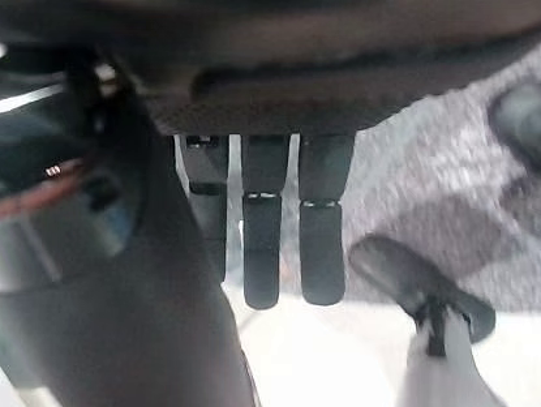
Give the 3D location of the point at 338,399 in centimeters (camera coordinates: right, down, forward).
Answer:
(12.1, 35.5, 69.5)

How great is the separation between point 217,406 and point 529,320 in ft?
2.039

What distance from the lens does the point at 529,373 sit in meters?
0.586

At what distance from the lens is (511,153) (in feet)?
1.718

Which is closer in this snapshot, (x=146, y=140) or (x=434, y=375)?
(x=146, y=140)

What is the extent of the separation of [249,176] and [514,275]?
0.542m

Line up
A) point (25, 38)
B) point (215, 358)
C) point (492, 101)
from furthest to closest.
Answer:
point (492, 101)
point (215, 358)
point (25, 38)

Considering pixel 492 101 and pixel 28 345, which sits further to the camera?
pixel 492 101

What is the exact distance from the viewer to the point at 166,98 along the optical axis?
0.067 metres

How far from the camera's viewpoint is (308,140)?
11.8cm

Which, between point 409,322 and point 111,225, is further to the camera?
point 409,322

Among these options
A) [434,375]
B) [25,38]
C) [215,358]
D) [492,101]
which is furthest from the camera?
[492,101]

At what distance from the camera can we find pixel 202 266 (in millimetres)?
79

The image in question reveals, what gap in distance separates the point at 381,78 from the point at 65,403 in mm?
79

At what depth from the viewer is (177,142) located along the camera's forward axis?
119mm

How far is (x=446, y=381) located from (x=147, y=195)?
37.1cm

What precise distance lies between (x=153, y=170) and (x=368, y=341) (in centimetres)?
64.8

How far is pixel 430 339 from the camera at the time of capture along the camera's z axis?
453 mm

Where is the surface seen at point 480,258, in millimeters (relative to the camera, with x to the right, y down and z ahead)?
(283, 78, 566)

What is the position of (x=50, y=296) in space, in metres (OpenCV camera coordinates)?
(-0.035, 0.015, 0.058)

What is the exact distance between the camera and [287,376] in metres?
0.726

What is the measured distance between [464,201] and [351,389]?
367 millimetres

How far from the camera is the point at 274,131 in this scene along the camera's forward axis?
92mm
